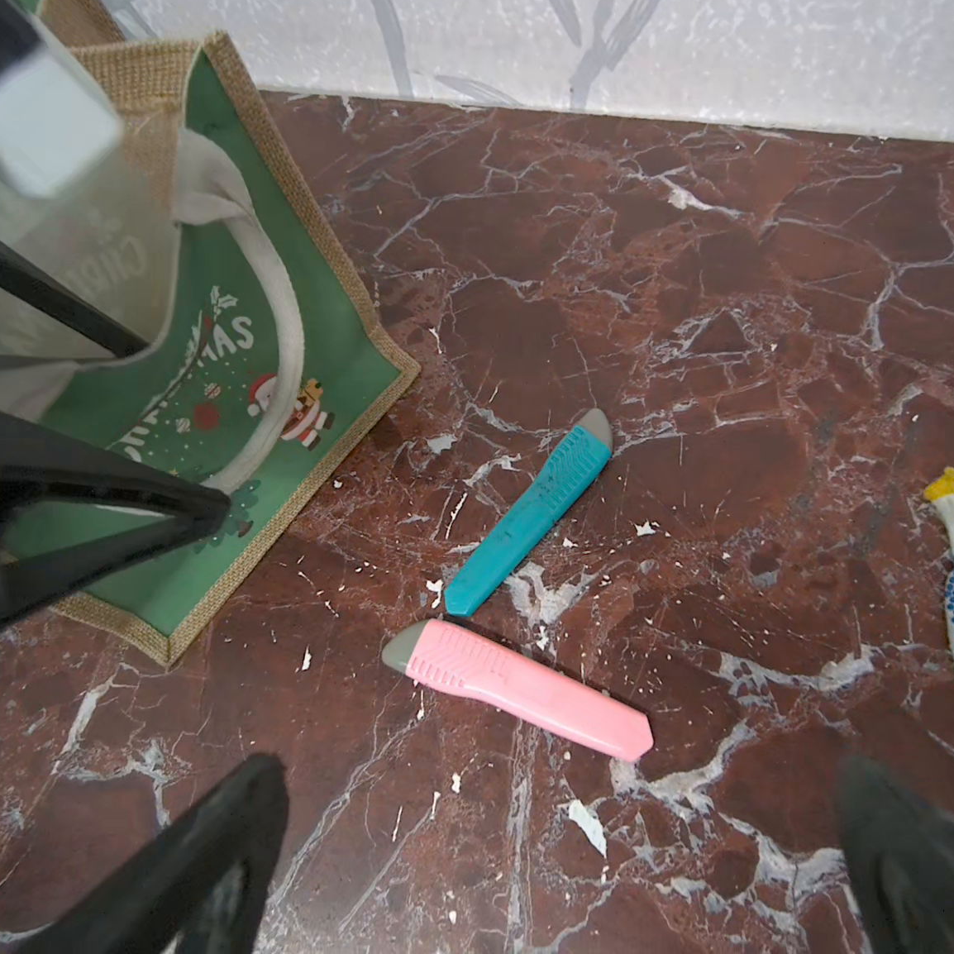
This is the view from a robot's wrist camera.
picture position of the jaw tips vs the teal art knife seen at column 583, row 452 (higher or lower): Lower.
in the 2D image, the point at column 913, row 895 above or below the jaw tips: Below.
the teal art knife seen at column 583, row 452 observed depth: 37.2 cm.
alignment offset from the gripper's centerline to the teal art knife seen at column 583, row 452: 1.5 cm to the right / 7.4 cm down.
